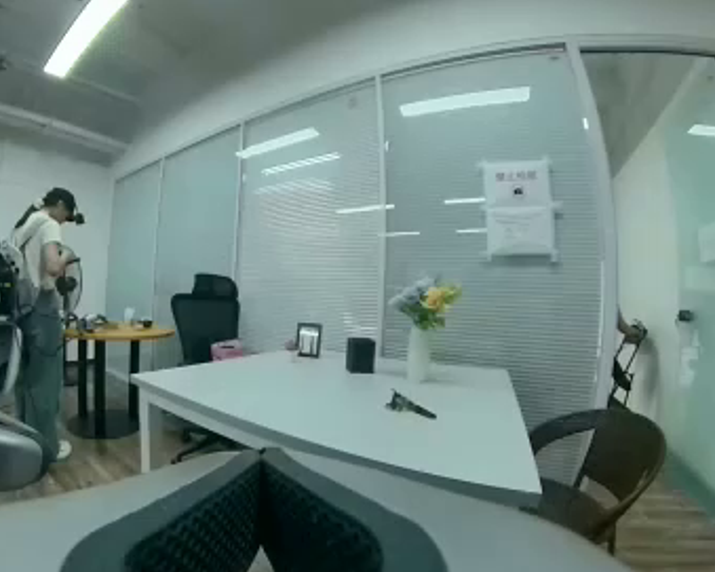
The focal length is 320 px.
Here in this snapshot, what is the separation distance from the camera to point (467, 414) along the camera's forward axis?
74.2 centimetres

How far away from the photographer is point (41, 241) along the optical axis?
102.4 cm

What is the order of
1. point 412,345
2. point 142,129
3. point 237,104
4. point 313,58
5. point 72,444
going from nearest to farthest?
point 412,345
point 72,444
point 313,58
point 237,104
point 142,129

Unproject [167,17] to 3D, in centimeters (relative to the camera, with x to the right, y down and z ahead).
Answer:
(-153.1, -250.7, 206.5)

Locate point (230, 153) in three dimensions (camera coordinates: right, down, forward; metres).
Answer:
(-0.936, -1.055, 2.247)

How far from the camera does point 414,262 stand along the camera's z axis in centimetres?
170.1

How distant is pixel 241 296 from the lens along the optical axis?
6.977 ft

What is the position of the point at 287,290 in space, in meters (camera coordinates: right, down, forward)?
(-0.431, 0.026, 1.976)

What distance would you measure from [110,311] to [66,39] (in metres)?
2.76

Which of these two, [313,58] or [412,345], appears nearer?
[412,345]

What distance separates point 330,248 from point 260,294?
0.59 meters

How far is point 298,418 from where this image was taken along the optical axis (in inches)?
24.83

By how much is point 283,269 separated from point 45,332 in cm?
142.0

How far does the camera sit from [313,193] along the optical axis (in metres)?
1.95

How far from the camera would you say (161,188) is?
2.59 meters

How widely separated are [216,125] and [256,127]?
18.74 inches

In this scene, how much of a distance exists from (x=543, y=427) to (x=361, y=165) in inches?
61.18

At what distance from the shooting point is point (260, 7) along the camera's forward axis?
7.276 ft

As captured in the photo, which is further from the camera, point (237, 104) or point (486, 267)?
point (237, 104)

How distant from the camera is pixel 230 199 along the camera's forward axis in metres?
2.22

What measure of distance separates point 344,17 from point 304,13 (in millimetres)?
393

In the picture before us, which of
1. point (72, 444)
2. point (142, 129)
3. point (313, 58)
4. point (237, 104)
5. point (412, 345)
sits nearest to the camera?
point (412, 345)

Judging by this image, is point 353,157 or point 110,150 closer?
point 353,157
